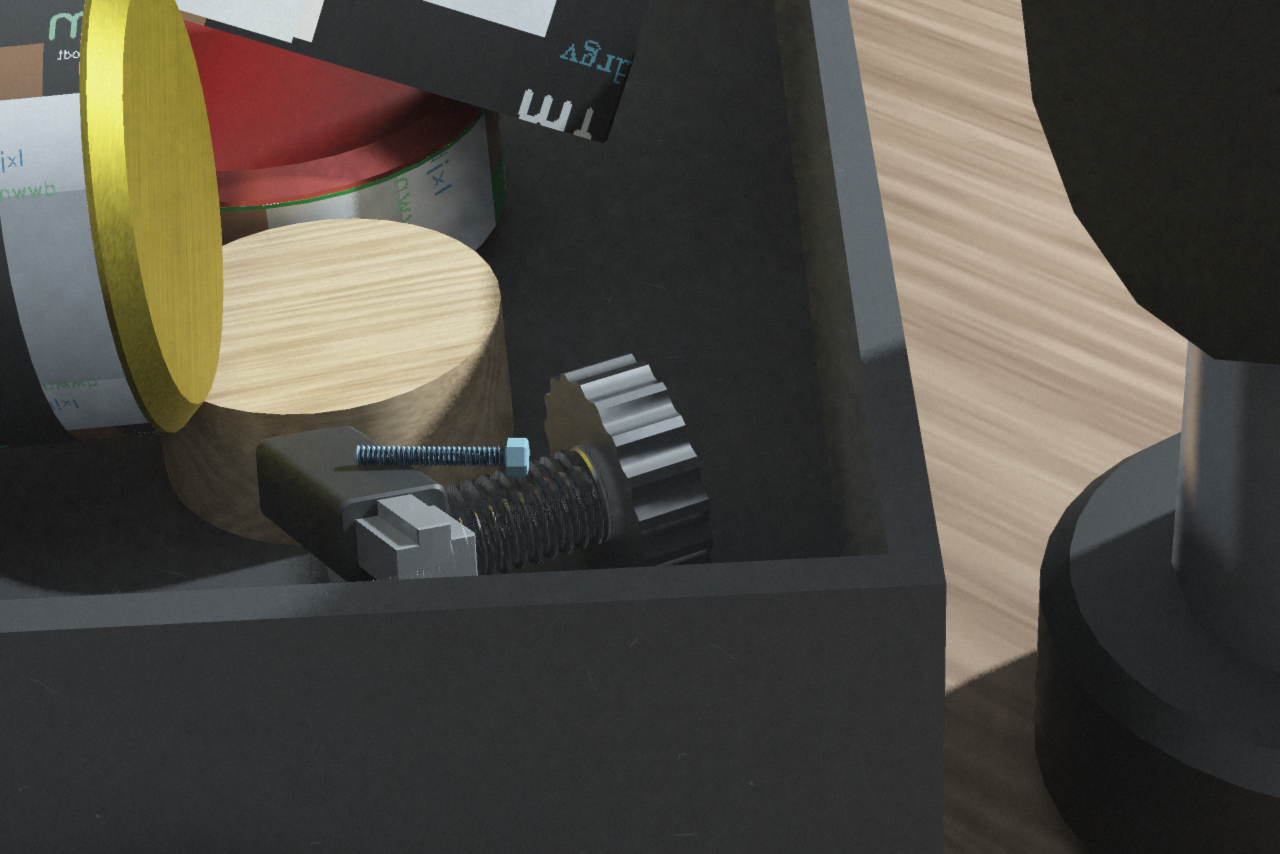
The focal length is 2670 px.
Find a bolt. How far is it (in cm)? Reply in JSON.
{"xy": [427, 456], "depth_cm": 37.6}
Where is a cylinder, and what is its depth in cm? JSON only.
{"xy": [344, 358], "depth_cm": 43.3}
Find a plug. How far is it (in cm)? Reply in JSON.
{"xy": [360, 509], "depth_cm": 36.4}
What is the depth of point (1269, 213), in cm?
29.7
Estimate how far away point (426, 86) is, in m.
0.46
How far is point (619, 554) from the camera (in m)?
0.41
